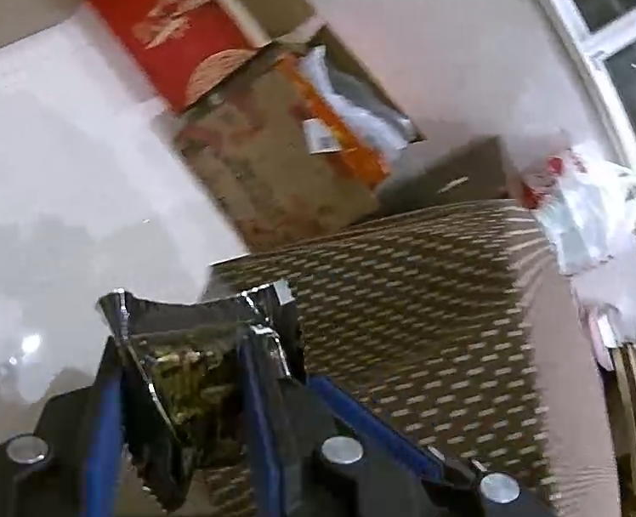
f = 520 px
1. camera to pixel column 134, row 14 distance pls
108.7cm.
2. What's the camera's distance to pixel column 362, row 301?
39.6cm.
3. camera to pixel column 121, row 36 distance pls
113.1cm.
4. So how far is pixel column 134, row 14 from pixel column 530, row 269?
107.4cm.
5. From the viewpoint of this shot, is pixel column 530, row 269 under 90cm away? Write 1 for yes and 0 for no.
1
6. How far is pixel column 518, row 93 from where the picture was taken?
120.9cm.
